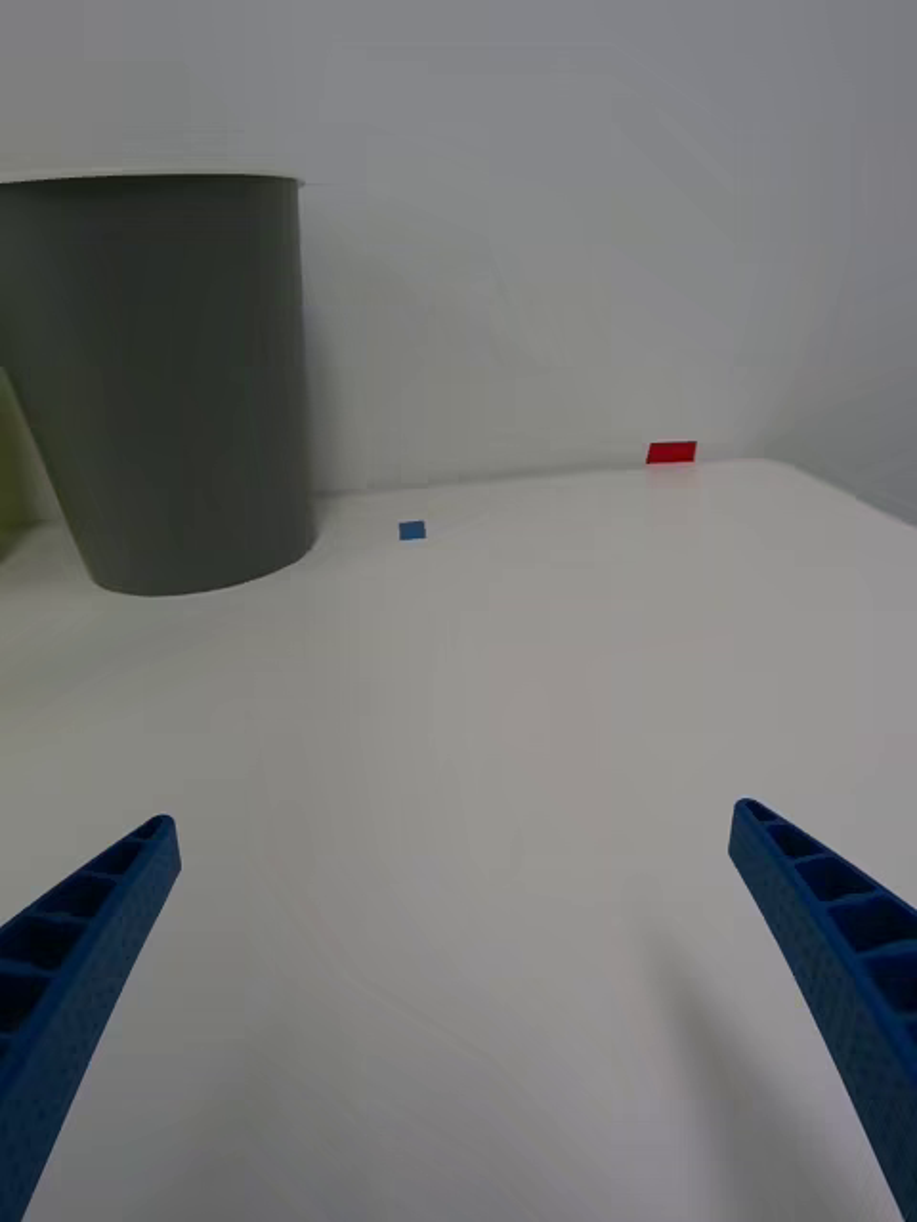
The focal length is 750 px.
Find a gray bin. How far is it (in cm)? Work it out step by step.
Position in the image: (161, 373)
Edge pixels: (144, 176), (166, 595)
Size in the image = √((166 - 144)² + (595 - 176)²) = 420 px
Actual size ≈ 23.0 cm
Depth = focal length × actual size / size in the image = 750 × 23.0 / 420 = 41.1 cm
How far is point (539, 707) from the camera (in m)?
0.34
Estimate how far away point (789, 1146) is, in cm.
17.0
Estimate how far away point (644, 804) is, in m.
0.27
